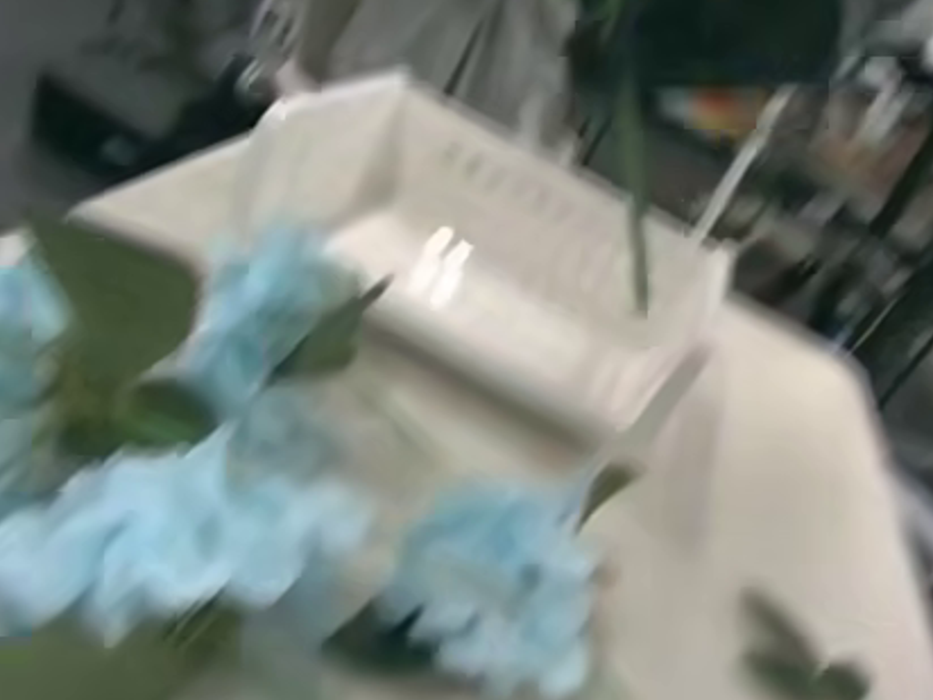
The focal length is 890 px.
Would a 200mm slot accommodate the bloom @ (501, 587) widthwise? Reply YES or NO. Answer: YES.
